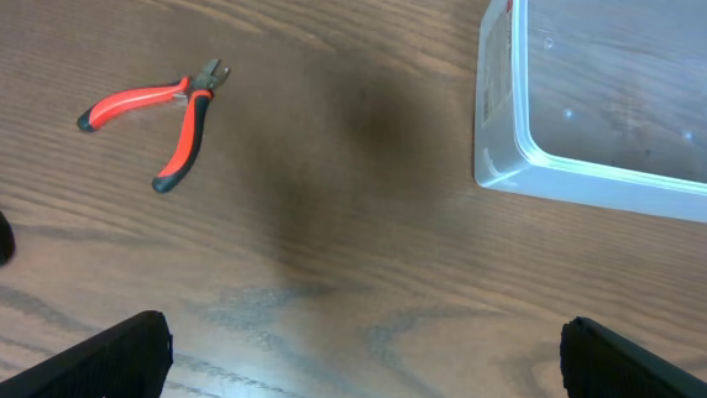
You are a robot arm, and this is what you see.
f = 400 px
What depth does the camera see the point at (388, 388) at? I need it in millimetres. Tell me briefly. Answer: Depth: 276mm.
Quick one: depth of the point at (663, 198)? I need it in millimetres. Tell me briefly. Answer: Close to 262mm.
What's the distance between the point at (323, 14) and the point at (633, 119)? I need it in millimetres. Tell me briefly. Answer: My estimate is 292mm.
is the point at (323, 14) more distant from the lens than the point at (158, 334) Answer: Yes
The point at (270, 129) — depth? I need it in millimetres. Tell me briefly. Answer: Maybe 310mm.
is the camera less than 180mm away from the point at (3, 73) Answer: No
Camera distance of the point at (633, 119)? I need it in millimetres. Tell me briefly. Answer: It's 351mm away.
